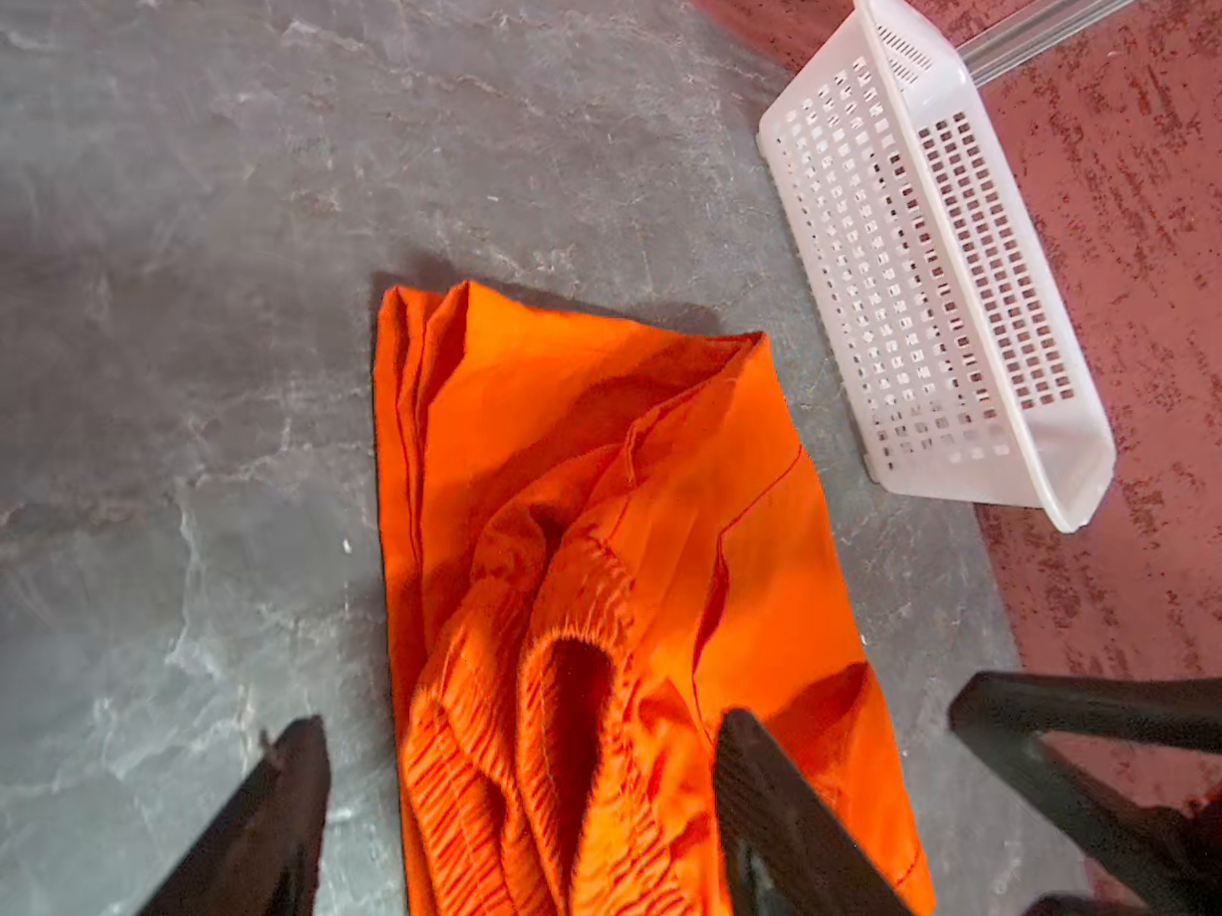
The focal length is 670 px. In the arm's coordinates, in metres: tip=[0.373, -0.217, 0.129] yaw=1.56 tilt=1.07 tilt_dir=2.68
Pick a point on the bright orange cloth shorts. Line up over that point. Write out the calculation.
Bright orange cloth shorts: pixel (617, 588)
Spot straight below the gripper: (230, 734)
Offset right in the picture ≈ 0.081 m
Offset up in the picture ≈ 0.034 m
Picture right, in the arm's axes = (cos(yaw), sin(yaw)) = (cos(1.56), sin(1.56)) = (0.011, 1.000)
Picture up, in the arm's axes = (-sin(yaw), cos(yaw)) = (-1.000, 0.011)
Move = offset right × picture right + offset up × picture up = 0.081 × (0.011, 1.000) + 0.034 × (-1.000, 0.011) = (-0.033, 0.081) m
Target = tip + move = (0.373, -0.217) + (-0.033, 0.081) = (0.340, -0.136) m
Length of the move = √((-0.033)² + 0.081²) = 0.087 m
Lined up before moving (within 0.02 m)? 0.087 ≥ 0.02, so no
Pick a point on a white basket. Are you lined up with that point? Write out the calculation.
White basket: pixel (949, 328)
Spot straight below the gripper: (230, 734)
Offset right in the picture ≈ 0.360 m
Offset up in the picture ≈ 0.198 m
Picture right, in the arm's axes = (cos(yaw), sin(yaw)) = (cos(1.56), sin(1.56)) = (0.011, 1.000)
Picture up, in the arm's axes = (-sin(yaw), cos(yaw)) = (-1.000, 0.011)
Move = offset right × picture right + offset up × picture up = 0.360 × (0.011, 1.000) + 0.198 × (-1.000, 0.011) = (-0.194, 0.362) m
Target = tip + move = (0.373, -0.217) + (-0.194, 0.362) = (0.179, 0.145) m
Length of the move = √((-0.194)² + 0.362²) = 0.411 m
Lined up (within 0.02 m)? 0.411 ≥ 0.02, so no
